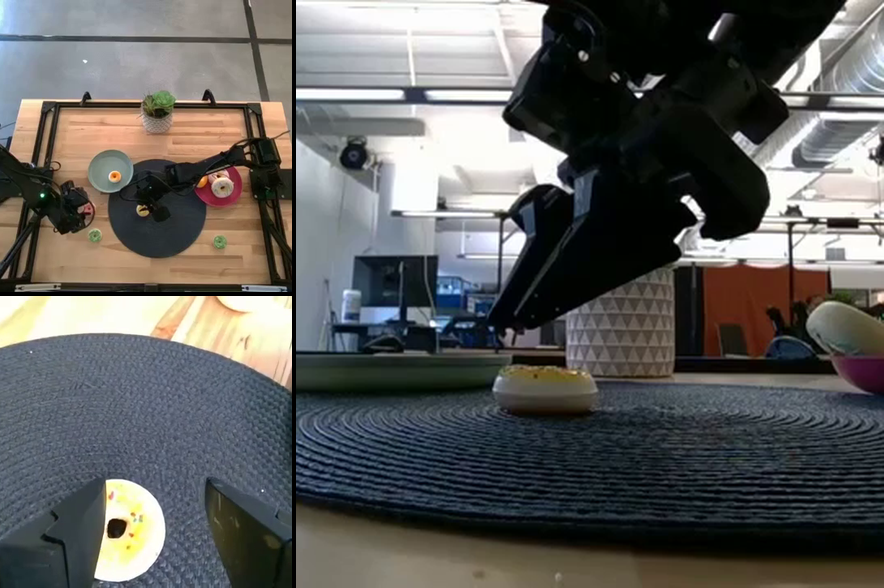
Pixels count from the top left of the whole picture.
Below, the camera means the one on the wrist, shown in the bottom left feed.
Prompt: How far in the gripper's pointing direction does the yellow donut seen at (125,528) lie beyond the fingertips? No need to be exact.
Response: 1 centimeter

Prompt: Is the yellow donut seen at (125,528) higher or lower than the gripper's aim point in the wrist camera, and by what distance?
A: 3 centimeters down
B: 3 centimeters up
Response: A

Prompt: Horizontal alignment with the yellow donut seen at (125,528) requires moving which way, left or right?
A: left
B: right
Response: A

